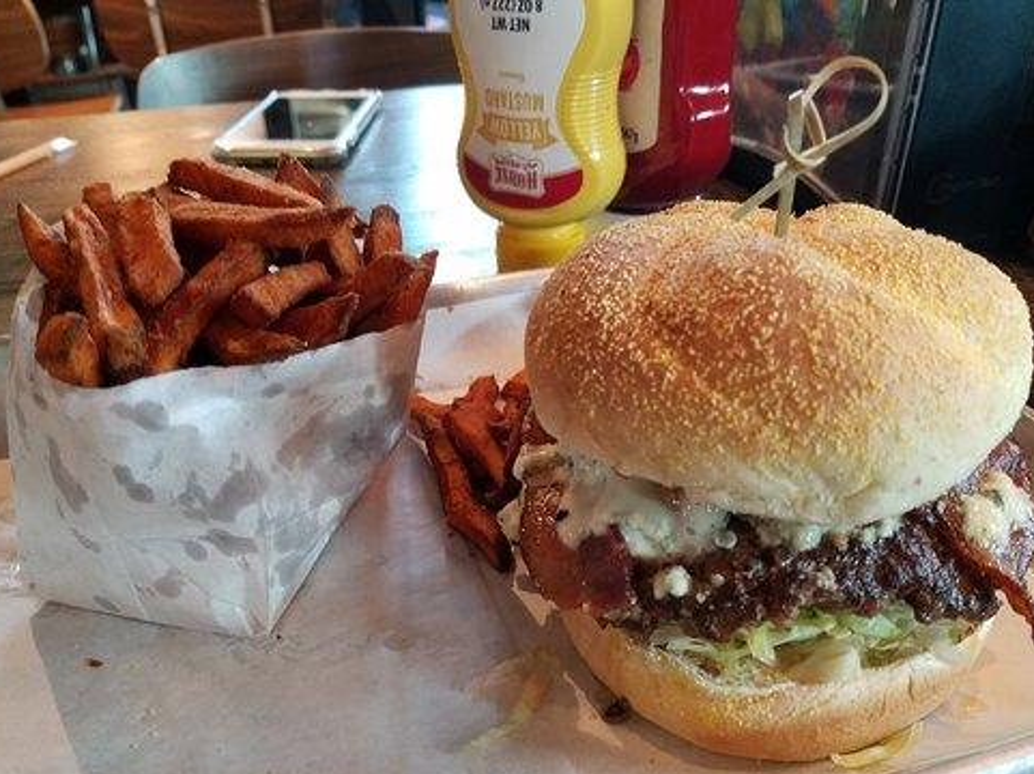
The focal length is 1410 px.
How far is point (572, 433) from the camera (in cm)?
33.4
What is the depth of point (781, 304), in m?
0.319
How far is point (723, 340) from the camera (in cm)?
31.7
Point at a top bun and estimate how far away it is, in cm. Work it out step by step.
Pixel: (781, 357)
Endpoints: (527, 345), (1030, 375)
Span in the image = √((1030 - 527)² + (375 - 345)²) = 504 px
True span ≈ 11.5 cm
Depth = focal length × true span / span in the image = 1410 × 11.5 / 504 = 32.2 cm
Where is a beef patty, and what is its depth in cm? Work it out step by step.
Pixel: (792, 572)
Endpoints: (534, 577), (1032, 555)
Span in the image = √((1032 - 534)² + (577 - 555)²) = 498 px
True span ≈ 11.6 cm
Depth = focal length × true span / span in the image = 1410 × 11.6 / 498 = 32.8 cm
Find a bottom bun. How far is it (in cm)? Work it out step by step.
Pixel: (768, 706)
Endpoints: (600, 680), (936, 706)
Span in the image = √((936 - 600)² + (706 - 680)²) = 337 px
True span ≈ 8.1 cm
Depth = focal length × true span / span in the image = 1410 × 8.1 / 337 = 33.9 cm
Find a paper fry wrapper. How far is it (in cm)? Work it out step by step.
Pixel: (196, 478)
Endpoints: (20, 521), (403, 426)
Span in the image = √((403 - 20)² + (521 - 426)²) = 395 px
True span ≈ 10.4 cm
Depth = focal length × true span / span in the image = 1410 × 10.4 / 395 = 37.1 cm
